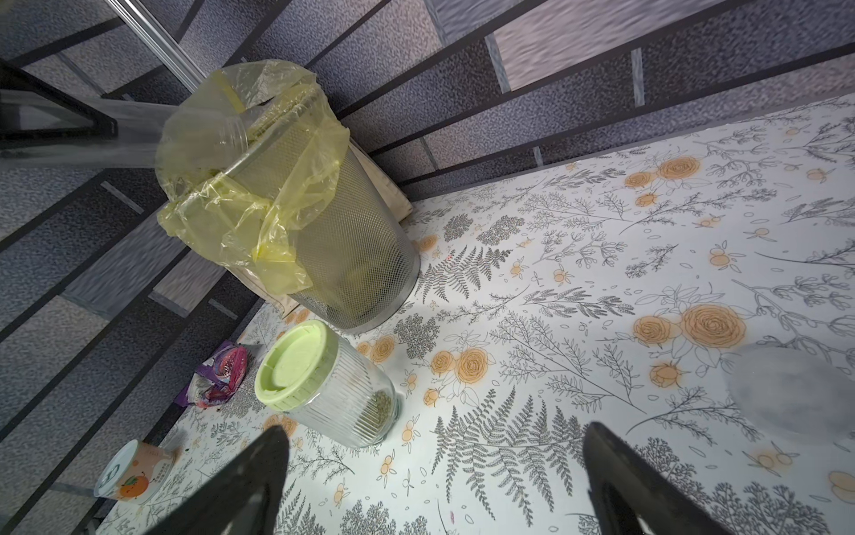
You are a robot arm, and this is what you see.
Q1. depth from camera for the lime-green lid
(in centimeters)
A1. 27.9 cm

Q2. Which direction and how far sideways to align the fingertips with the lime-lidded jar in centimeters?
A2. 10.0 cm left

Q3. For the next grasp on the lime-green lid, shift left or shift right?
A3. left

